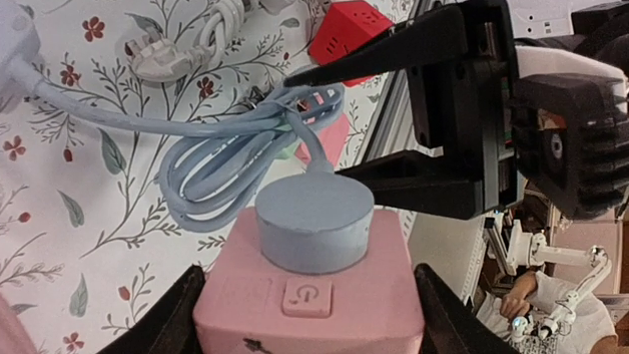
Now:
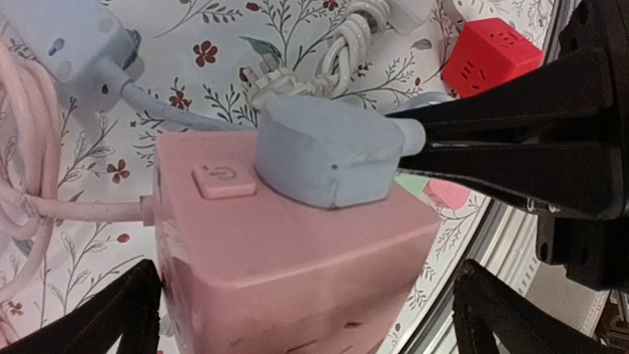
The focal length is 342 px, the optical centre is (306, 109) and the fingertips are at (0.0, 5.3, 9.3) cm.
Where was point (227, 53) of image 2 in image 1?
[114, 28]
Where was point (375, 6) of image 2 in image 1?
out of view
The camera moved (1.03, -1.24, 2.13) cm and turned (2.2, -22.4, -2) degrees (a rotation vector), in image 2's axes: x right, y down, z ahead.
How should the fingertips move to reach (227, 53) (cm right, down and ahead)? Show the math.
Same point in image 1: (114, 28)
Lens distortion: too large to triangulate
Estimated depth ~ 22.0 cm
Right of the camera ~ -5.2 cm
Down from the camera ~ -3.7 cm
From the fingertips = (right, down, depth) - fingertips = (-5.2, -3.7, 22.0) - (0.0, 5.3, 9.3) = (-5.2, -9.0, 12.7) cm
Would the fingertips close on that exact spot? no
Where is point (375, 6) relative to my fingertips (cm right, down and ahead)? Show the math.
Same point in image 1: out of view, so can't triangulate
Estimated depth ~ 23.7 cm
Right of the camera ~ 5.0 cm
Down from the camera ~ -7.5 cm
From the fingertips = (right, down, depth) - fingertips = (5.0, -7.5, 23.7) - (0.0, 5.3, 9.3) = (5.0, -12.8, 14.4) cm
Would the fingertips close on that exact spot? no
